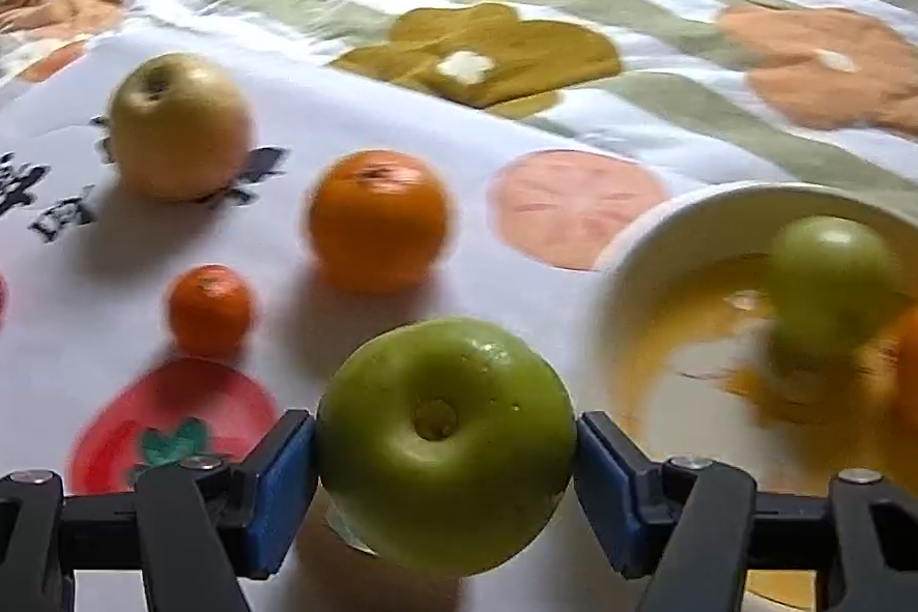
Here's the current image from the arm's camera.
> Suppose a depth sensor's output is colored so far things are bright and near things are dark. Which of the green apple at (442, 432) or the orange fruit at (379, 212) shows up brighter?
1: the orange fruit
2: the green apple
1
> In a y-up frame laid over the photo, is the y component of the offset vector from the orange fruit at (379, 212) toward the green apple positive or negative?
1: negative
2: positive
1
